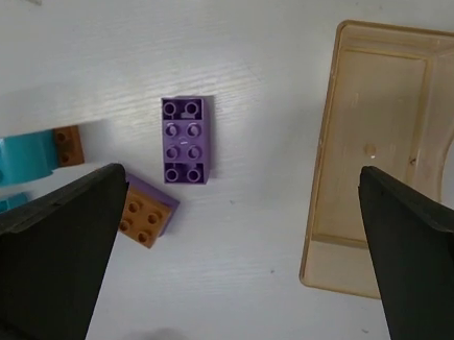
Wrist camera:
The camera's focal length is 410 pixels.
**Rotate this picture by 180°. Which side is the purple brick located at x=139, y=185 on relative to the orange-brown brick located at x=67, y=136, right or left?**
left

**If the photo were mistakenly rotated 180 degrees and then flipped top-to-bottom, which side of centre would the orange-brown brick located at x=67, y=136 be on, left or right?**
right

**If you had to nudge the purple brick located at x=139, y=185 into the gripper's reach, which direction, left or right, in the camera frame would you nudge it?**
right

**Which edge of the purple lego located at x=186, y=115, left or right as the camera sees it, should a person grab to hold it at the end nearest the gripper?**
right

